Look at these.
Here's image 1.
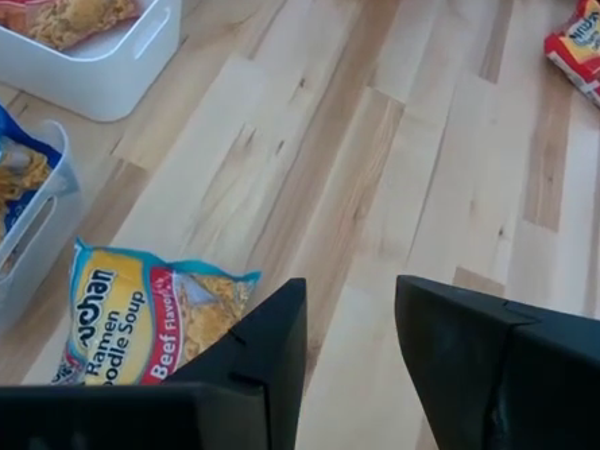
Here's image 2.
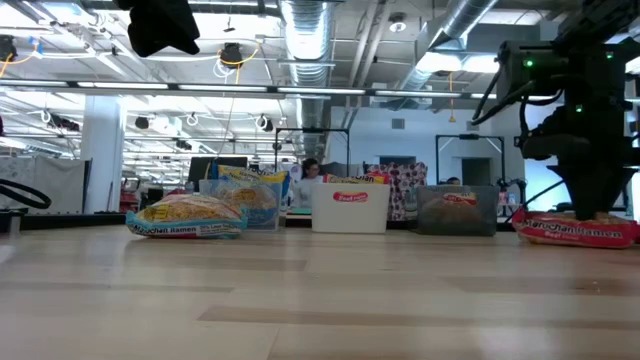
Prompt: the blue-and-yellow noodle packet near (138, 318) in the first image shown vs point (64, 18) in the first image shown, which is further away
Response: point (64, 18) in the first image shown

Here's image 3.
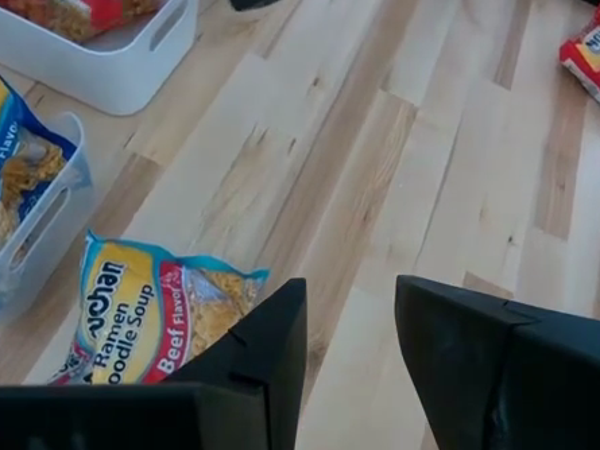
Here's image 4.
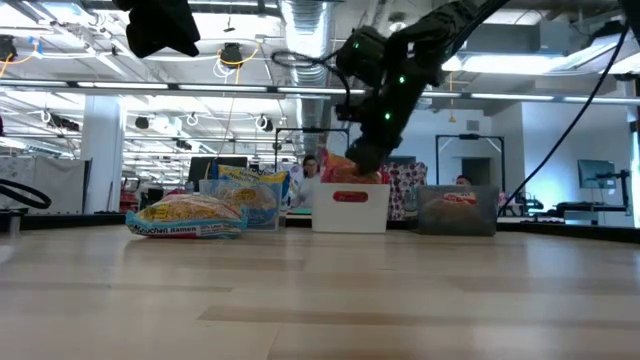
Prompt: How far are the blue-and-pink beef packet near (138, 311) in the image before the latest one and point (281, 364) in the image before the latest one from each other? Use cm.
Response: about 21.9 centimetres

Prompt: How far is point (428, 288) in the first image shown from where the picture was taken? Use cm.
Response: about 8.9 centimetres

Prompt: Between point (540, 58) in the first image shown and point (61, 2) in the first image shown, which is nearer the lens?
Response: point (61, 2) in the first image shown

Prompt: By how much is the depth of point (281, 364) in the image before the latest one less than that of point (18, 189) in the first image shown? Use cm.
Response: 21.3 centimetres

